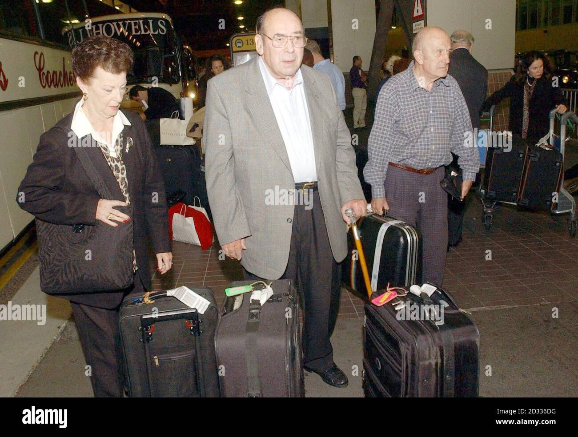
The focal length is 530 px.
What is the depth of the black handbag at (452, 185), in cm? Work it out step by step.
Edge pixels: (452, 165), (452, 199)
Actual size: about 25.5 cm
Size in the image = 199 - 165 = 34 px
Depth = focal length * actual size / size in the image = 530 * 25.5 / 34 = 397.5 cm
